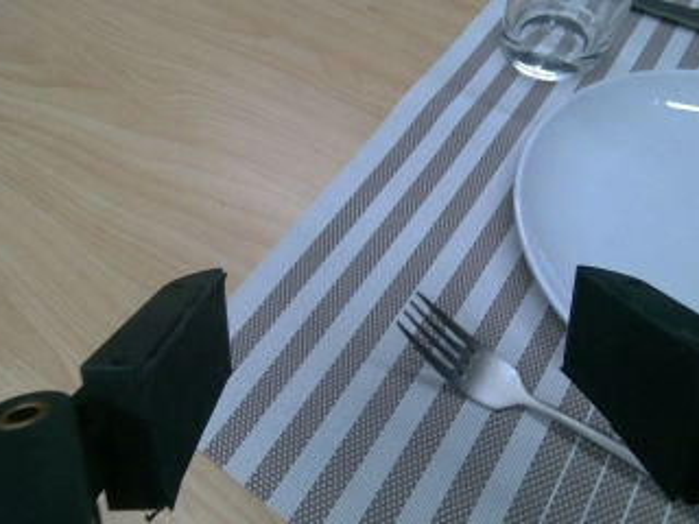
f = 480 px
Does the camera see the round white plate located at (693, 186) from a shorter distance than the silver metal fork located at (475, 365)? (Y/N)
N
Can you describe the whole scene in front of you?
I see a light wooden table with a grey-and-white striped placemat on it. A round white plate, a metal fork and a clear glass are set on the placemat. My two black gripper jaws show at the lower left and lower right.
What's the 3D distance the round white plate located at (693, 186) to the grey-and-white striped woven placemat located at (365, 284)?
181 millimeters
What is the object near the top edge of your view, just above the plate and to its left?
It is a clear drinking glass.
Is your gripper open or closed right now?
My gripper is open, with a wide gap between its two black jaws.
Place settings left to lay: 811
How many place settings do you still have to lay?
I still have 811 place settings to lay.
